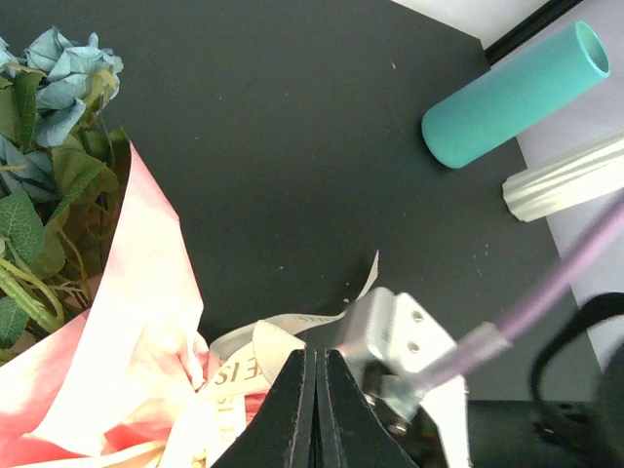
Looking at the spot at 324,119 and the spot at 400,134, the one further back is the spot at 400,134.
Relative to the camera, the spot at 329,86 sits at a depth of 485 millimeters.
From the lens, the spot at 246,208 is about 366 millimeters away.
